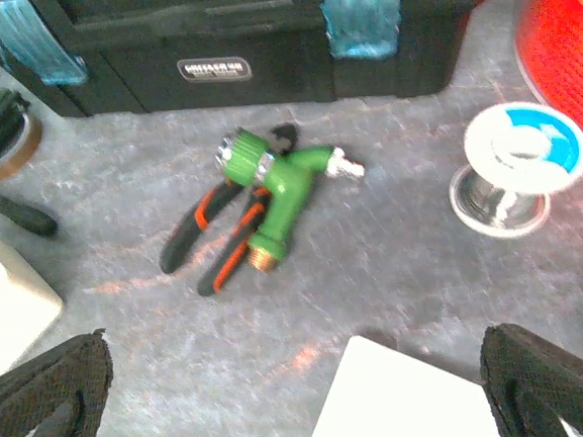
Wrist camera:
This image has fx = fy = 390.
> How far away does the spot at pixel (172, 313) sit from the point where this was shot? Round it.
11 inches.
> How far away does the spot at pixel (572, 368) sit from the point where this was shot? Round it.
3 inches.
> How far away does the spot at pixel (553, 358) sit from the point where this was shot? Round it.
3 inches.
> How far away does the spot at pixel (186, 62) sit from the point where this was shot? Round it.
12 inches.
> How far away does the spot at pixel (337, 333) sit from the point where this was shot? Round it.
10 inches.
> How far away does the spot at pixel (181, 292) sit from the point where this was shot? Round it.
12 inches.
